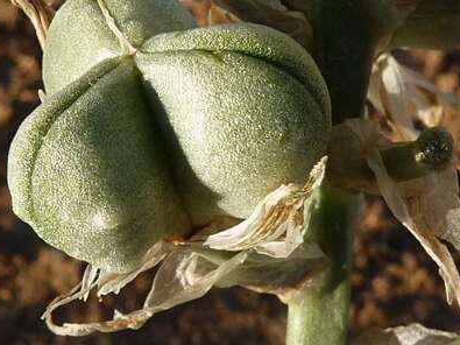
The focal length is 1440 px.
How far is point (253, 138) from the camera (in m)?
0.07
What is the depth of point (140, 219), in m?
0.07
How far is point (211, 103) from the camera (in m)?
0.07
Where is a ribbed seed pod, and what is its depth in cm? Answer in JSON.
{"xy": [162, 133], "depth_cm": 6.9}
